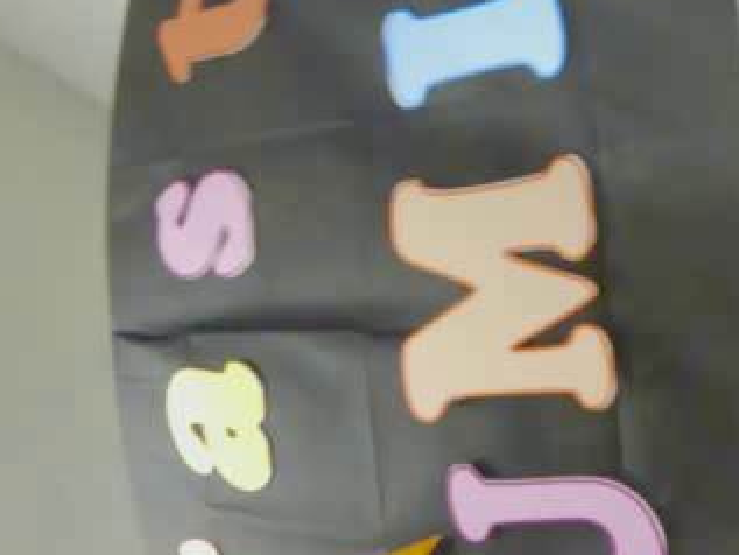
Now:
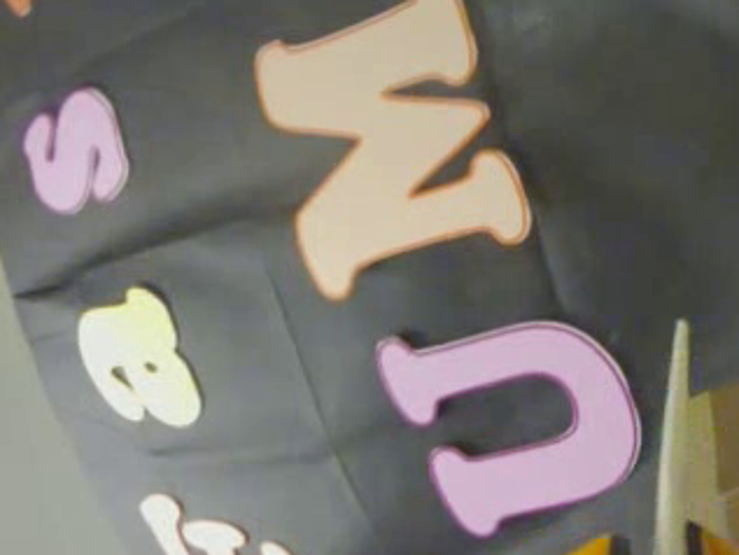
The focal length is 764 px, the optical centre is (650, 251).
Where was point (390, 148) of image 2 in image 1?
[501, 302]
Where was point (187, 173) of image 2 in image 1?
[308, 274]
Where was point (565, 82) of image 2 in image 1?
[669, 276]
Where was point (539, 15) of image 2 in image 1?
[656, 207]
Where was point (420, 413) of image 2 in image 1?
[474, 532]
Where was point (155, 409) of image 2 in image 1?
[224, 469]
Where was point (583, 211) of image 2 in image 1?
[661, 392]
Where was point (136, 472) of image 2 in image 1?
[187, 517]
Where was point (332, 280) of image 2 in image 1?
[424, 405]
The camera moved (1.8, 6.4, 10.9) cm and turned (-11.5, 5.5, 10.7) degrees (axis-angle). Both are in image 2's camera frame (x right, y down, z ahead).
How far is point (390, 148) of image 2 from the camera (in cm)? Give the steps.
Same point in image 1: (501, 302)
Lens distortion: too large to triangulate
Depth by eye ≈ 91.7 cm
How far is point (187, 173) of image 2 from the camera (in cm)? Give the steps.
Same point in image 1: (308, 274)
Lens distortion: too large to triangulate
Depth by eye ≈ 95.4 cm
